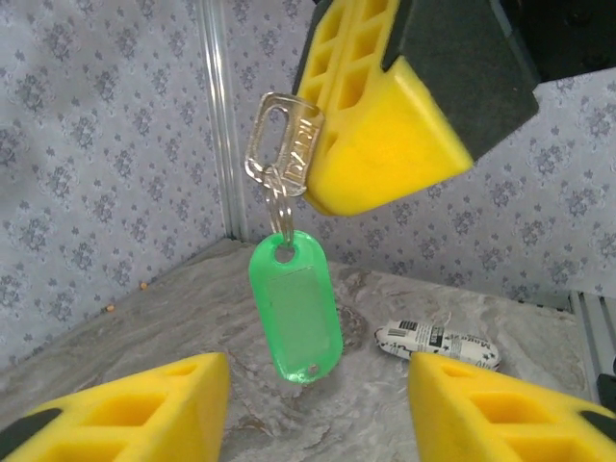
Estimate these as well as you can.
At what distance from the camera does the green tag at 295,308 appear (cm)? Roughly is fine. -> Approx. 10 centimeters
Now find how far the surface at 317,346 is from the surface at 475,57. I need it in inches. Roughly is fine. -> Approx. 3 inches
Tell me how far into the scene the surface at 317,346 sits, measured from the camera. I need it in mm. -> Approx. 102 millimeters
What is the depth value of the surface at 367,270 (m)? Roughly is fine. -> Approx. 0.75 meters
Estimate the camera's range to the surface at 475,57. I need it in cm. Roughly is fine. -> Approx. 9 centimeters
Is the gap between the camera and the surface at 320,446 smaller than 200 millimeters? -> No
